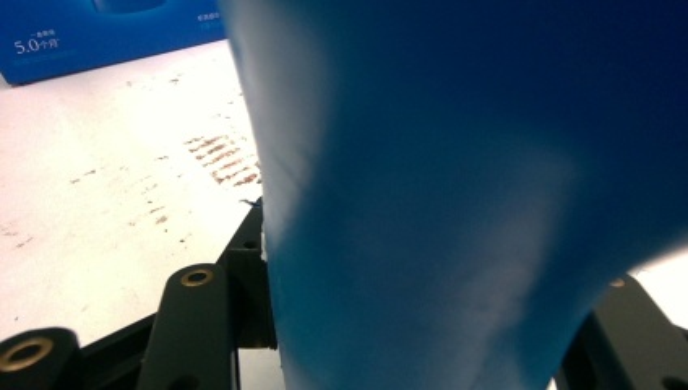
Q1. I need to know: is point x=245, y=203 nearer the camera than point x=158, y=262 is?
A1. nope

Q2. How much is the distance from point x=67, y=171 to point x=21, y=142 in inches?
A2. About 2.5 in apart.

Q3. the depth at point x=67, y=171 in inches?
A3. Around 9.1 in.

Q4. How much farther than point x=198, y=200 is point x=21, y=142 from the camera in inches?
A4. 1.8 in more distance.

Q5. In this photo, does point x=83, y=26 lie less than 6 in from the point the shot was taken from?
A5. nope

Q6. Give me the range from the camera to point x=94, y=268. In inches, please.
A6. 6.9 in.

